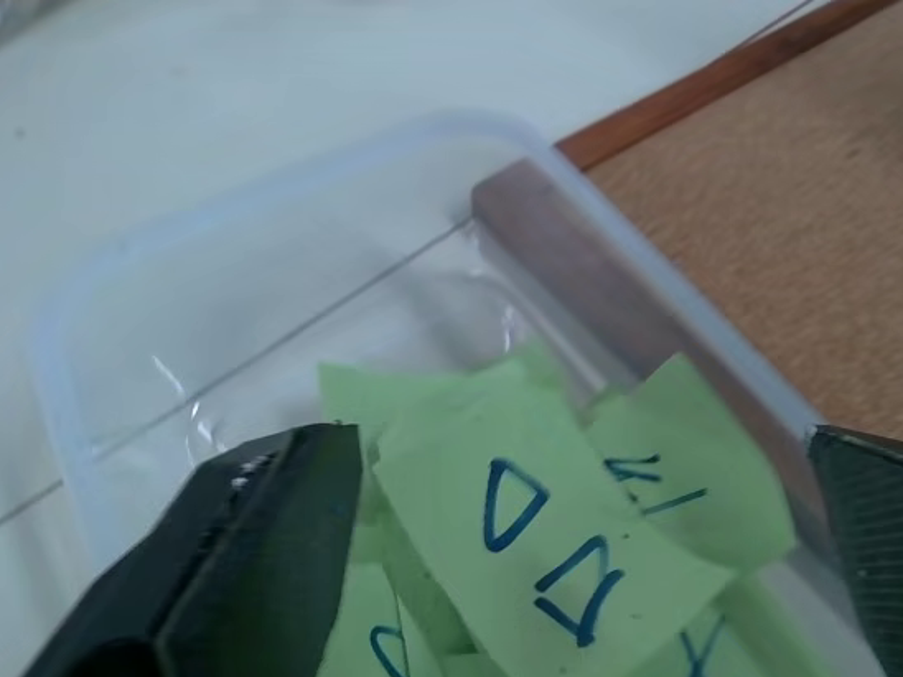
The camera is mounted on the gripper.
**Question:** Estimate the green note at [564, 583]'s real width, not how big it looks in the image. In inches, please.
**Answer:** 1.9 inches

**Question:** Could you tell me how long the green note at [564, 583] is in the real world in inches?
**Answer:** 2.9 inches

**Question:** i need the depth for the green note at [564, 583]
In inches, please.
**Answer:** 5.8 inches

